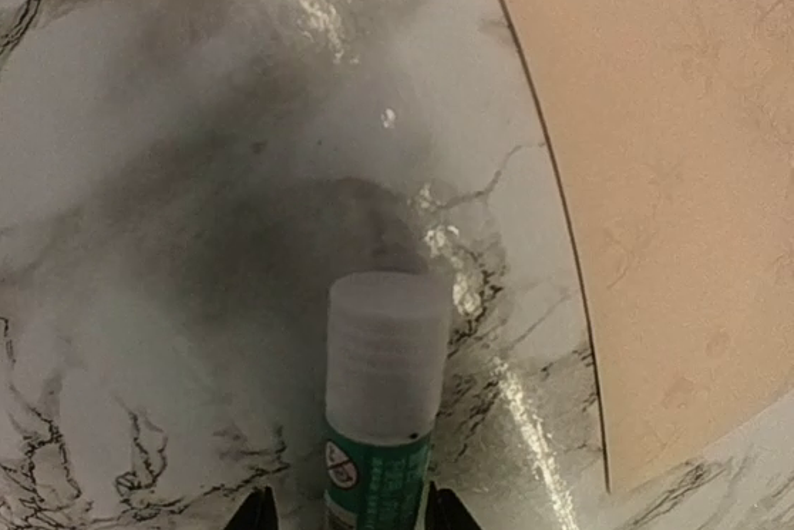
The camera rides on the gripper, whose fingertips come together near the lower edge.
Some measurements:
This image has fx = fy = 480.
**Move the end effector until it points at the green glue stick @ (387, 317) — how far in each direction, sideways and vertical?**
right 6 millimetres; up 46 millimetres

